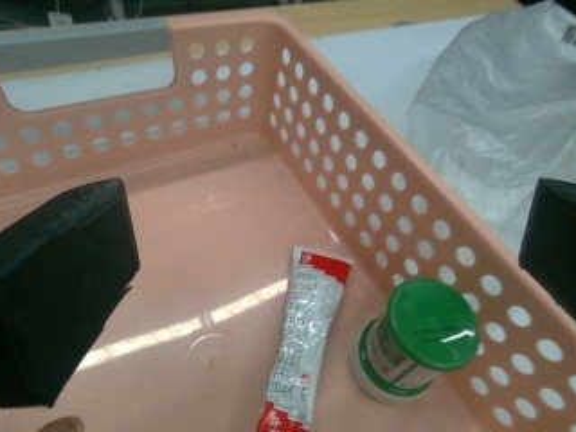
| measured depth of the pink perforated basket @ [351, 161] | 20.6 cm |
| farther of the small green-capped bottle @ [414, 339] and the red-and-white sachet @ [301, 346] | the red-and-white sachet |
| distance camera to point [407, 101] | 32.9 cm |
| farther object (point [44, 409] | point [425, 24]) | point [425, 24] |
| point [252, 22] range from camera | 22.0 cm |
| distance to point [175, 267] minus distance to point [427, 211] | 4.2 cm |
